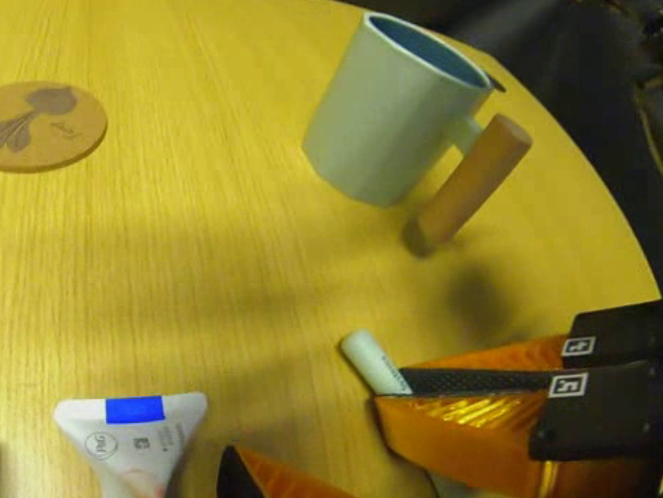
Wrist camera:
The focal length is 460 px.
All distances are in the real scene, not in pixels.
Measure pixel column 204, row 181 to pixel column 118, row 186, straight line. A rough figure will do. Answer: 5 cm.
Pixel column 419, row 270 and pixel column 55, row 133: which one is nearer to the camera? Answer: Pixel column 55, row 133.
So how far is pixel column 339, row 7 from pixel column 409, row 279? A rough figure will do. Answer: 51 cm.
